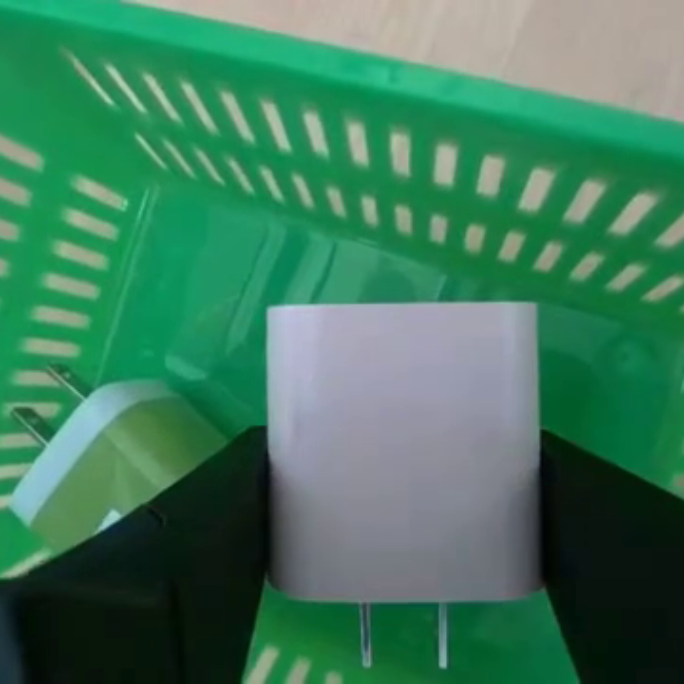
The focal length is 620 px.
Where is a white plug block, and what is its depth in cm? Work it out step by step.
Position in the image: (403, 447)
Edge pixels: (402, 305), (405, 602)
Size in the image = √((405 - 402)² + (602 - 305)²) = 297 px
Actual size ≈ 4.2 cm
Depth = focal length · actual size / size in the image = 620 · 4.2 / 297 = 8.8 cm
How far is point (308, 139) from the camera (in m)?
0.097
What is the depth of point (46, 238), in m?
0.122
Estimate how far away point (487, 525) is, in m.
0.087
